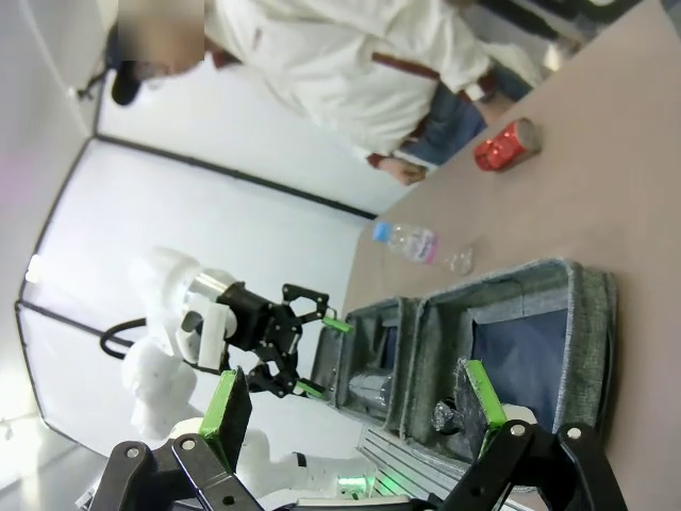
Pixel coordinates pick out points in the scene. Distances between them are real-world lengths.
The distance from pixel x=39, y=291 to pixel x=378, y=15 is 165.9 centimeters.
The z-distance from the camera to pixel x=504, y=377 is 44.6 centimeters.
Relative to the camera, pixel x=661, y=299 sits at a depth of 26.2 centimeters.
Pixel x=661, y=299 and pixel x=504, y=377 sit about 22.9 centimeters from each other.
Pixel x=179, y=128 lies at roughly 158.0 centimeters from the camera.
